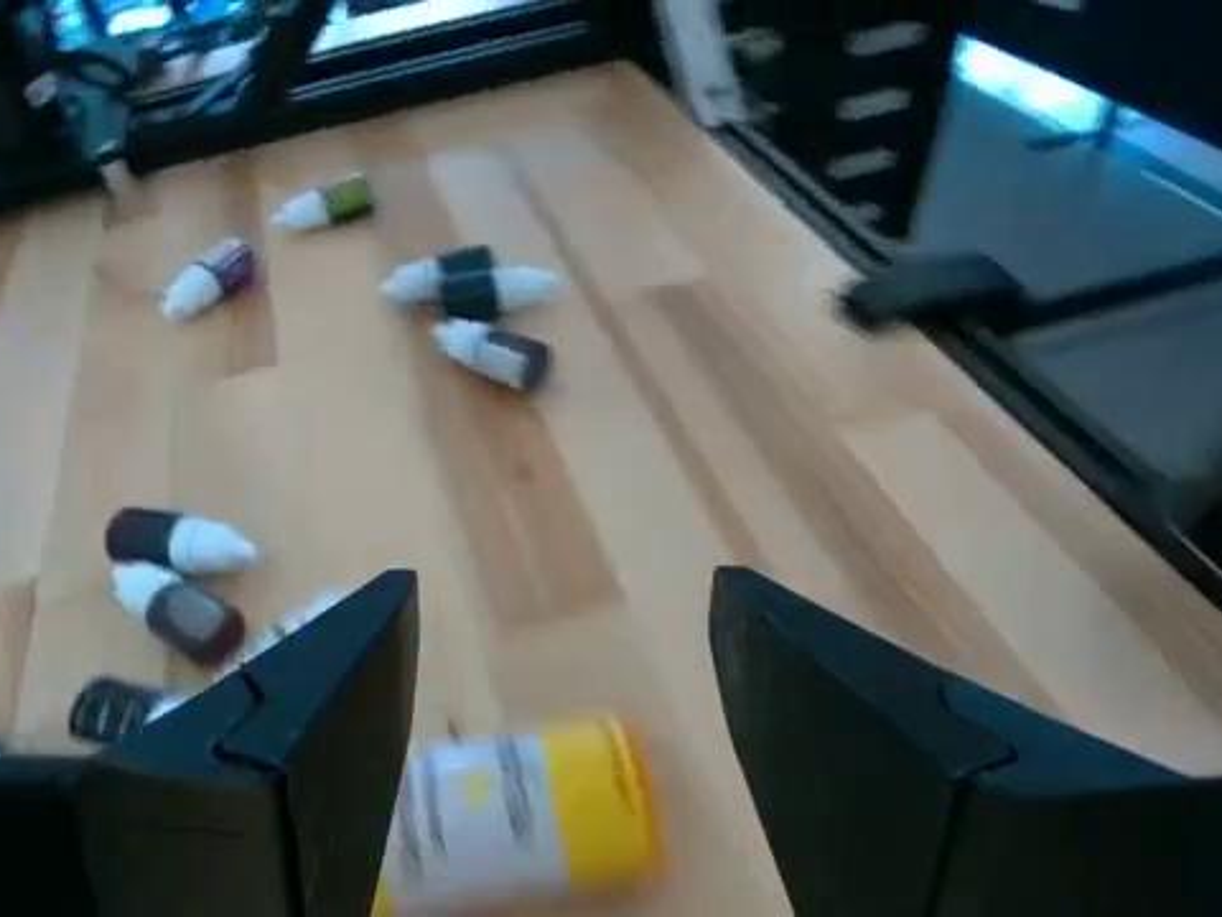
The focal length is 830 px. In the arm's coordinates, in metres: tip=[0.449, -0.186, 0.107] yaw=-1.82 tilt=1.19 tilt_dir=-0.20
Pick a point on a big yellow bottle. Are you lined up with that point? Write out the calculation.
Big yellow bottle: at (525, 824)
Going straight down, the gripper lands at: (594, 866)
Offset right in the image: about -0.013 m
Offset up in the image: about 0.006 m
Image right, in the arm's axes = (cos(yaw), sin(yaw)) = (cos(-1.82), sin(-1.82)) = (-0.247, -0.969)
Image up, in the arm's axes = (-sin(yaw), cos(yaw)) = (0.969, -0.247)
Move = offset right * image right + offset up * image up = -0.013 * (-0.247, -0.969) + 0.006 * (0.969, -0.247) = (0.009, 0.011) m
New position = tip + move = (0.449, -0.186) + (0.009, 0.011) = (0.458, -0.175) m
Length of the move = sqrt(0.009^2 + 0.011^2) = 0.014 m
Lined up (within 0.02 m)? 0.014 < 0.02, so yes
